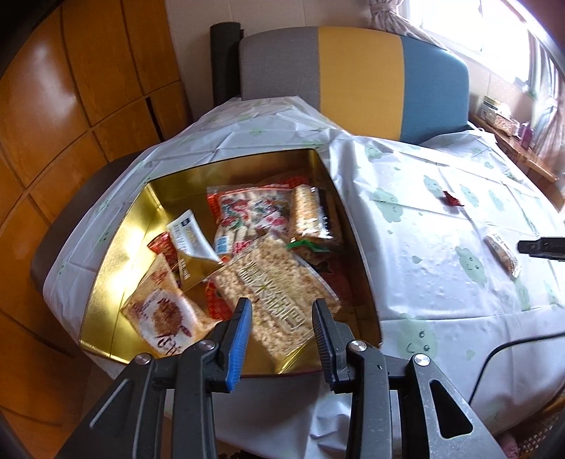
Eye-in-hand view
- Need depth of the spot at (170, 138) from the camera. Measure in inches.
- Approximately 40.9 inches.
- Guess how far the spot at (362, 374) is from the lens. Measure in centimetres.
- 5.9 centimetres, roughly.
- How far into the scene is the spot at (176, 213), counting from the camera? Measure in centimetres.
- 30.8 centimetres from the camera.
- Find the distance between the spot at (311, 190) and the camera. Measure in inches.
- Depth: 9.7 inches.
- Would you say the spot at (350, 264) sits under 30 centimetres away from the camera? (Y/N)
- Y
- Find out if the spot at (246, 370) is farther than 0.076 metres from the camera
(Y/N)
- Y
